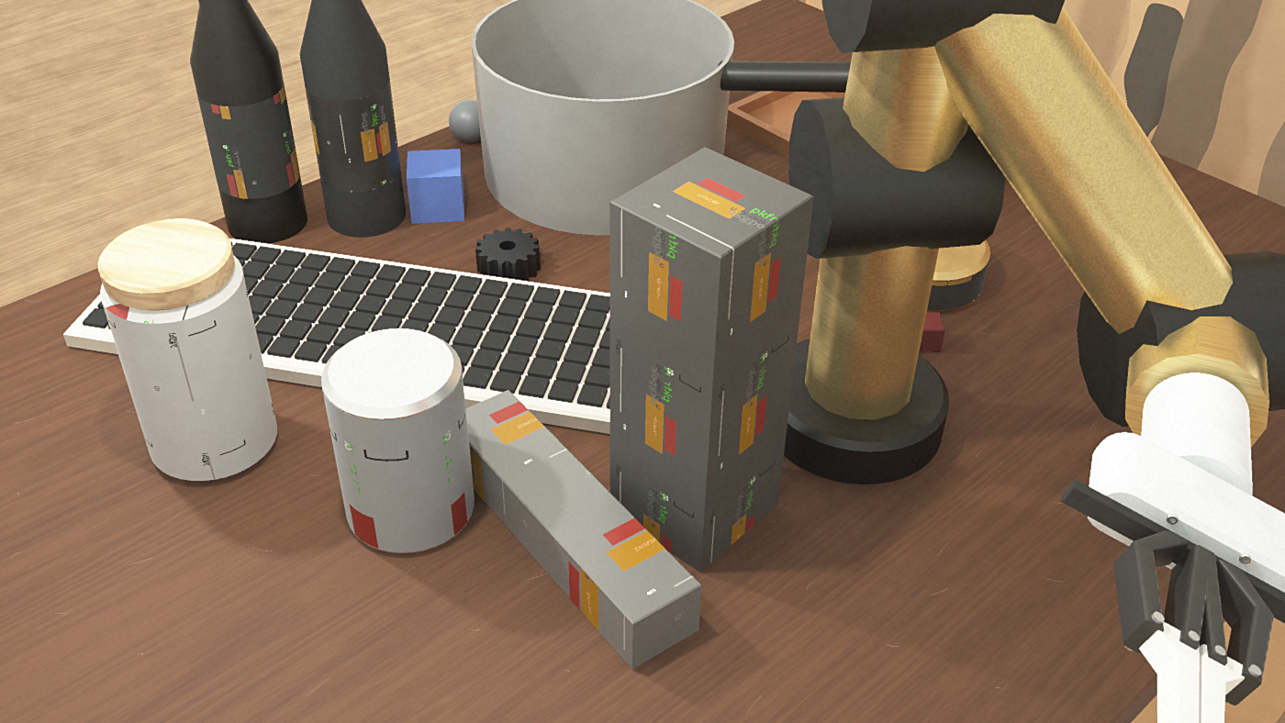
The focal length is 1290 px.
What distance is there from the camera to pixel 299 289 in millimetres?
898

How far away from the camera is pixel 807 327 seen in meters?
0.901

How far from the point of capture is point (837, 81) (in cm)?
92.3

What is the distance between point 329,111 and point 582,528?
0.389m

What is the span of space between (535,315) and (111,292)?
0.282 metres

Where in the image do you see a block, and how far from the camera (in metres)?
[435, 185], 0.975 metres

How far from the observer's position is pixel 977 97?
0.615 meters

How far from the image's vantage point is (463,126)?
1.066m

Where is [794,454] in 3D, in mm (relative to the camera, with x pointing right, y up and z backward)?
(92, -57, -785)

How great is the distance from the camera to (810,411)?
780 millimetres

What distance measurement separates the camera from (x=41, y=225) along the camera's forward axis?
2275 millimetres

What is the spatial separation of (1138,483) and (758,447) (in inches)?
8.61

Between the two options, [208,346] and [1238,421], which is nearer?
[1238,421]

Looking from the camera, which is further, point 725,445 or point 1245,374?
point 725,445

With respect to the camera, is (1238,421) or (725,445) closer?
(1238,421)

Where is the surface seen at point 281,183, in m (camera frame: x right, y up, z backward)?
(-0.264, 0.130, -0.947)

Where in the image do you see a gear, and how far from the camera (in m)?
(508, 255), 0.927 m

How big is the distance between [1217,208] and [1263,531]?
0.545 meters

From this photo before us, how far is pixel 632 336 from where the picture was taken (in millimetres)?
663
